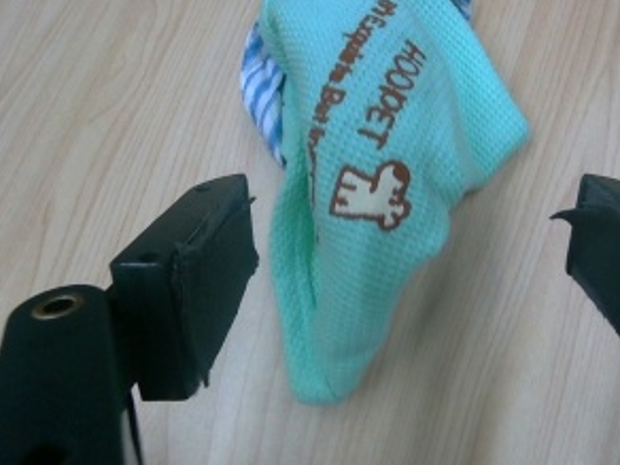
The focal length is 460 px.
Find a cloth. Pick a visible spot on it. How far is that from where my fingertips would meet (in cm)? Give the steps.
Where the fingertips would meet: pixel (419, 218), depth ~ 11.2 cm
Cloth: pixel (385, 168), depth ~ 14.0 cm
Forward = object depth - fingertip depth = 14.0 - 11.2 = 2.8 cm
Right of the fingertips ~ -0.8 cm
Down from the fingertips ~ -1.5 cm
Distance = sqrt(forward**2 + right**2 + down**2) = sqrt(2.8**2 + (-0.8)**2 + (-1.5)**2) = 3.3 cm
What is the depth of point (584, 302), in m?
0.177
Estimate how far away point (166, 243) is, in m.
0.074
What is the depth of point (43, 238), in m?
0.222
